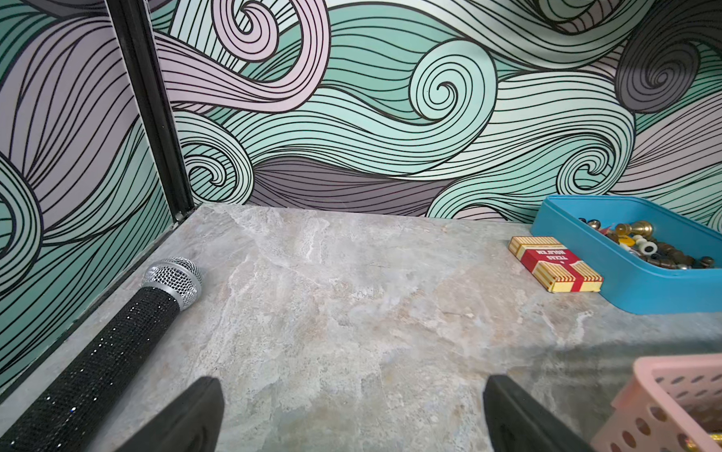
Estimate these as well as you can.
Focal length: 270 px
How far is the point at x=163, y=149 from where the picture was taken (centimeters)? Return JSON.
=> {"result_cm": 42.6}
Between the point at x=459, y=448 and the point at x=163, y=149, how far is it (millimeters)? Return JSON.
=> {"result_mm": 519}
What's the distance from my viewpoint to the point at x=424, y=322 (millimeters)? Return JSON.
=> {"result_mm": 290}
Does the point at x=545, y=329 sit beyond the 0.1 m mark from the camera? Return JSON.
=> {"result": true}
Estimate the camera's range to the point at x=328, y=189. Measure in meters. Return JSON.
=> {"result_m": 0.511}
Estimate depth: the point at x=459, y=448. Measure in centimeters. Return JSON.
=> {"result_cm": 19.6}
